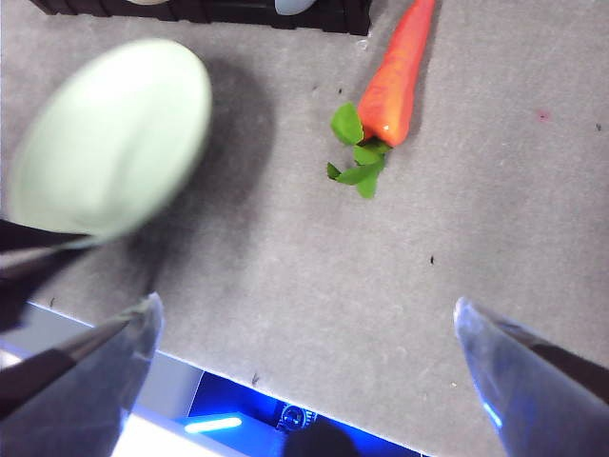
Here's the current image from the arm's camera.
Estimate the camera's range to pixel [353, 246].
=> 33.6 centimetres.
Compute the depth of pixel [6, 208] in camera coordinates.
=> Close to 45.3 centimetres.
Quick one: depth of the blurred plate near [114, 137]?
=> I'd estimate 40.4 centimetres.
Find the depth of pixel [236, 231].
=> About 36.8 centimetres.
